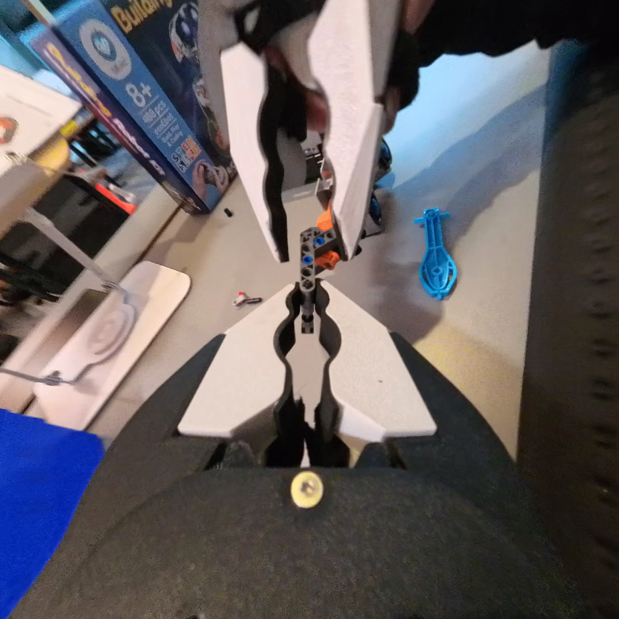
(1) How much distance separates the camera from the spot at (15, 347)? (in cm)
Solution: 227.2 cm
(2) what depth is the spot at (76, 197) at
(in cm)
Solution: 116.2 cm
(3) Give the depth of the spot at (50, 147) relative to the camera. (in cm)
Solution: 27.1 cm
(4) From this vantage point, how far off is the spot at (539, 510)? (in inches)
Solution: 4.6 in
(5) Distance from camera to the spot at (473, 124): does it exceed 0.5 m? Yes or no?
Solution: No
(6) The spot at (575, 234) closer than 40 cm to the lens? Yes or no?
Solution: Yes
